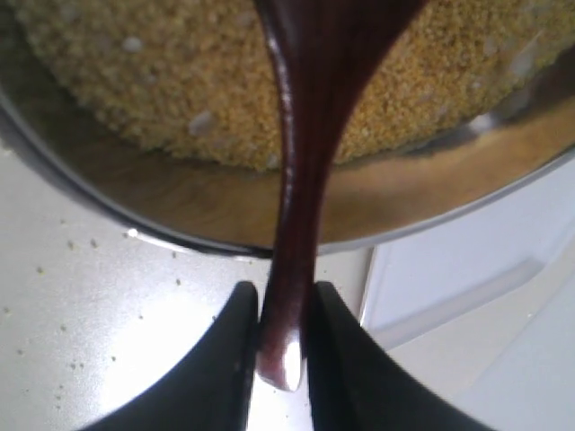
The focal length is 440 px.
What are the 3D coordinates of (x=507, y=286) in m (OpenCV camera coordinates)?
(0.190, 0.077, 0.384)

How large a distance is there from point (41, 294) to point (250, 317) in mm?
104

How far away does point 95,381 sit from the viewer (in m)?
0.217

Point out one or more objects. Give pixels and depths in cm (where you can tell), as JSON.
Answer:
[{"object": "millet", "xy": [136, 81]}, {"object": "wooden spoon", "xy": [296, 206], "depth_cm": 9.6}, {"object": "steel bowl", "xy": [163, 202]}]

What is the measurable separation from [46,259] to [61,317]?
35 millimetres

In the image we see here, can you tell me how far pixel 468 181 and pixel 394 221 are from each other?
22mm

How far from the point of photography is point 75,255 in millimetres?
156

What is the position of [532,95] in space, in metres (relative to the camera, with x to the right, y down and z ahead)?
(0.061, -0.025, 0.110)

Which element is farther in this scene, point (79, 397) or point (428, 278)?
point (428, 278)

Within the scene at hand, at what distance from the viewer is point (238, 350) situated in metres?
0.082

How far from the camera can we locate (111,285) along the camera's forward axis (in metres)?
0.175

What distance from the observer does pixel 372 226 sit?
10.1 centimetres

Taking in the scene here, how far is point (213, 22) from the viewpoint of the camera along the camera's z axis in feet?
0.237

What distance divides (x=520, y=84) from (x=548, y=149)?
0.058ft

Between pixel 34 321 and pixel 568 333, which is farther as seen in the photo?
pixel 568 333

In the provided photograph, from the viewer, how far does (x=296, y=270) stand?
10.1 centimetres

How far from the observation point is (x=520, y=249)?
350mm

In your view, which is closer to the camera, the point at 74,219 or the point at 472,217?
the point at 74,219
